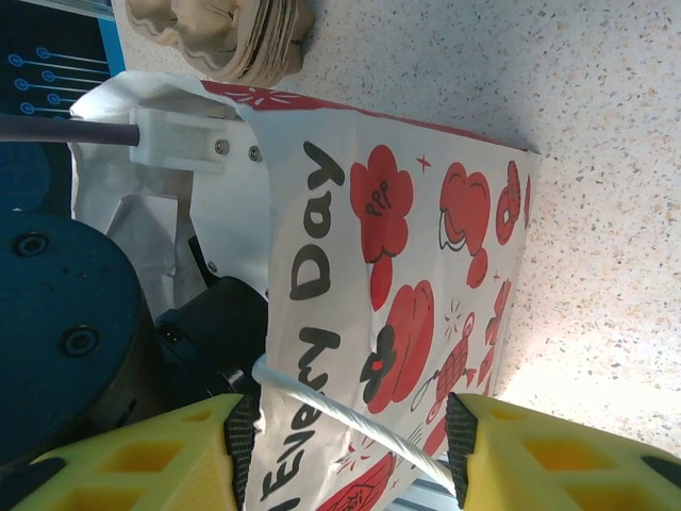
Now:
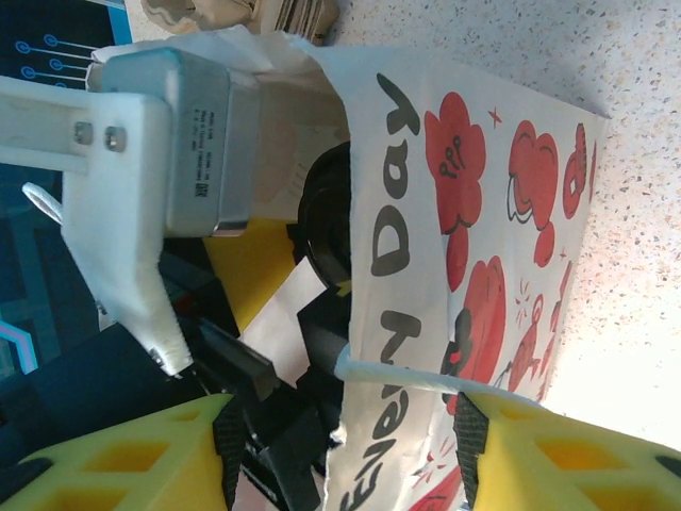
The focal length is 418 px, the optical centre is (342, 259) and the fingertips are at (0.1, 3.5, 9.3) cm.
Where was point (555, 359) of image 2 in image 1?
[497, 369]
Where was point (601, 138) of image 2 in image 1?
[535, 172]
